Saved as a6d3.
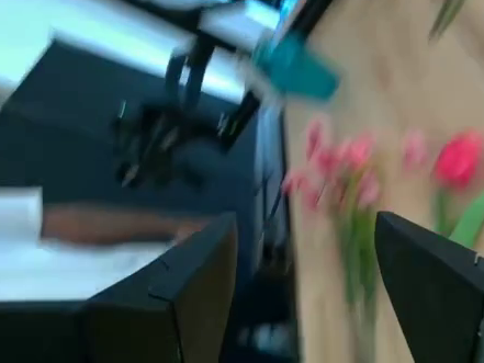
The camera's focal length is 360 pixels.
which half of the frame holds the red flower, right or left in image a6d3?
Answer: right
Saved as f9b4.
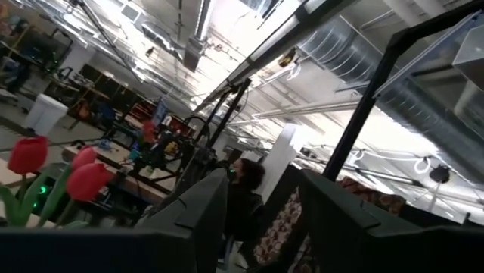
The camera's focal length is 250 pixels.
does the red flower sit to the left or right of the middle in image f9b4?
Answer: left
